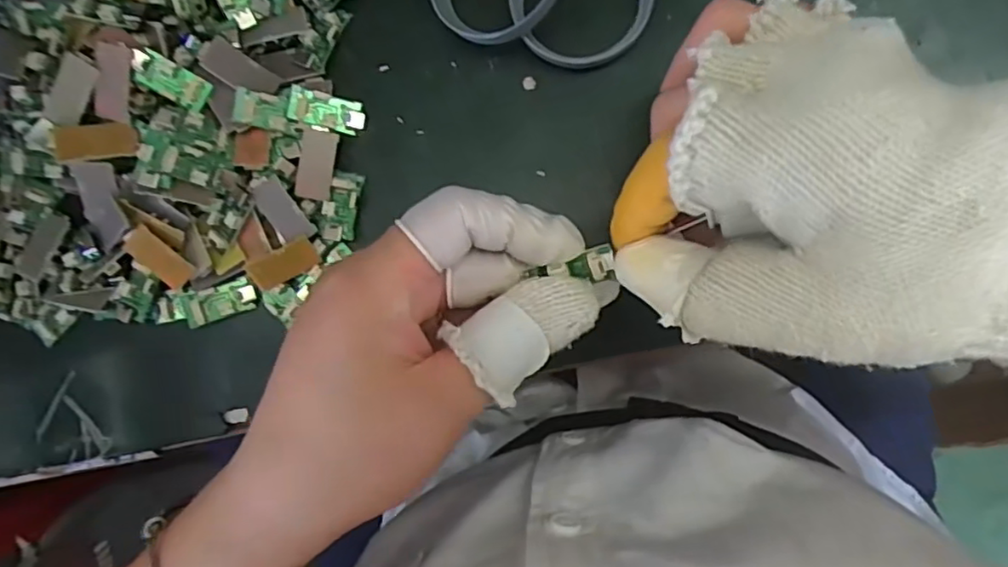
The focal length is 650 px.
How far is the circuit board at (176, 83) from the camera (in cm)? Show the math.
Edge pixels: (132, 60), (207, 100)
True span ~ 3.5 cm
Span in pixels = sqrt((207 - 132)**2 + (100 - 60)**2) = 85 px
Distance = focal length * true span / span in pixels = 650 * 3.5 / 85 = 26.8 cm
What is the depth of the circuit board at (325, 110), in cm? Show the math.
Edge pixels: (286, 102), (365, 123)
True span ~ 3.6 cm
Span in pixels = sqrt((365 - 286)**2 + (123 - 102)**2) = 82 px
Distance = focal length * true span / span in pixels = 650 * 3.6 / 82 = 28.5 cm
